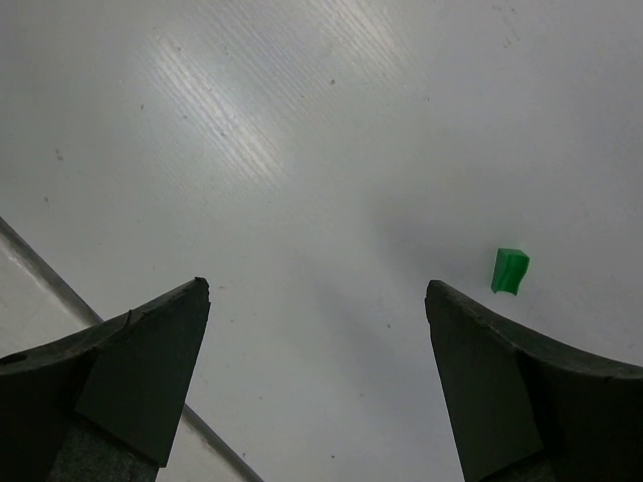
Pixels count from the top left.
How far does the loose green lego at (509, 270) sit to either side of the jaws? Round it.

5 inches to the right

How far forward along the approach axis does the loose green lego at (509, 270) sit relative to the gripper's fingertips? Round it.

about 3 inches

